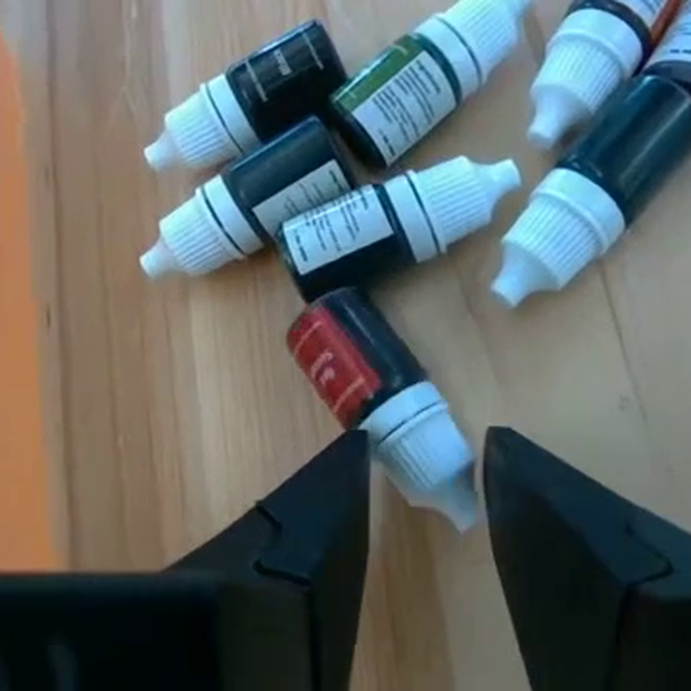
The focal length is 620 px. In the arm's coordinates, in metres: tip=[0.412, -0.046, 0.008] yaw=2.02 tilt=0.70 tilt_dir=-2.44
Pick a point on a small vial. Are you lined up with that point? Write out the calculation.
Small vial: at (359, 365)
Where the gripper would land, going straight down: (432, 460)
Offset right in the picture ≈ -0.011 m
Offset up in the picture ≈ 0.015 m
Picture right, in the arm's axes = (cos(yaw), sin(yaw)) = (cos(2.02), sin(2.02)) = (-0.434, 0.901)
Picture up, in the arm's axes = (-sin(yaw), cos(yaw)) = (-0.901, -0.434)
Move = offset right · picture right + offset up · picture up = -0.011 · (-0.434, 0.901) + 0.015 · (-0.901, -0.434) = (-0.009, -0.016) m
New position = tip + move = (0.412, -0.046) + (-0.009, -0.016) = (0.403, -0.062) m
Length of the move = √((-0.009)² + (-0.016)²) = 0.018 m
Lined up (within 0.02 m)? 0.018 < 0.02, so yes
